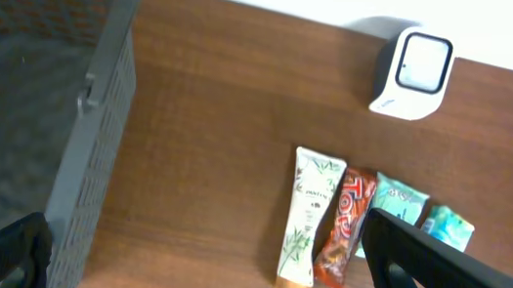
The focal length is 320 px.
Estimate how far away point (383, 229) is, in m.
0.083
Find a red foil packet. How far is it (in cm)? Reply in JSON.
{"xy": [359, 184], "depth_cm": 47.6}
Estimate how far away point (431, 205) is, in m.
0.502
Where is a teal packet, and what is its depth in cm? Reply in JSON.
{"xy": [398, 198], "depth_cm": 46.7}
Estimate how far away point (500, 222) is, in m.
0.503
